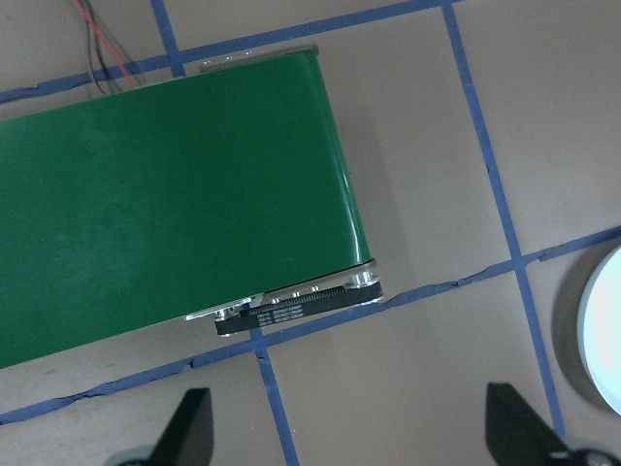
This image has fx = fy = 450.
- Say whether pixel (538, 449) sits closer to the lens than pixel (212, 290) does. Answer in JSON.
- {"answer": true}
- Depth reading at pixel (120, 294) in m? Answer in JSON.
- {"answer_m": 0.287}
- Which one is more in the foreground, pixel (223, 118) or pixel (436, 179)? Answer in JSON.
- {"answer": "pixel (223, 118)"}
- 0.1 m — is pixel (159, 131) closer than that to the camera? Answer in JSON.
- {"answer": false}
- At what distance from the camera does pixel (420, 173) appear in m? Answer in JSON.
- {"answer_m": 0.391}
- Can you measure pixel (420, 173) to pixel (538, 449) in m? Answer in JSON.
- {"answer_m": 0.302}
